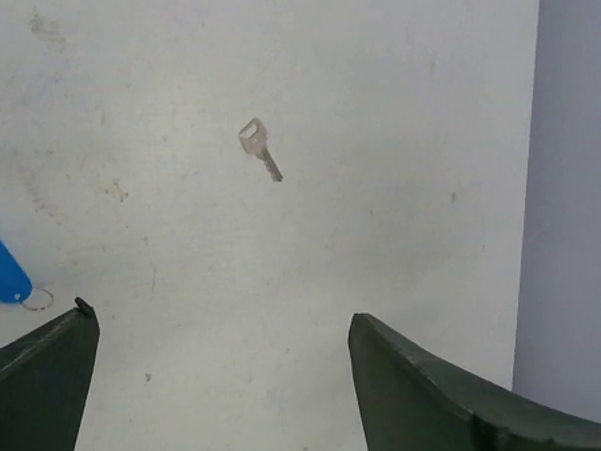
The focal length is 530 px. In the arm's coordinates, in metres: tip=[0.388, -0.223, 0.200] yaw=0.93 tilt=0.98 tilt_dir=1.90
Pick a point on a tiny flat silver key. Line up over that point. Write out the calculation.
Tiny flat silver key: pixel (261, 148)
Spot straight below the gripper: (17, 258)
Error right in the picture ≈ 0.179 m
Error up in the picture ≈ 0.070 m
Picture right, in the arm's axes = (cos(yaw), sin(yaw)) = (cos(0.93), sin(0.93)) = (0.598, 0.802)
Picture up, in the arm's axes = (-sin(yaw), cos(yaw)) = (-0.802, 0.598)
Move = error right × picture right + error up × picture up = 0.179 × (0.598, 0.802) + 0.070 × (-0.802, 0.598) = (0.051, 0.185) m
Goal = tip + move = (0.388, -0.223) + (0.051, 0.185) = (0.439, -0.038) m
Distance to move = √(0.051² + 0.185²) = 0.192 m
Lined up to begin with (within 0.02 m)? 0.192 ≥ 0.02, so no
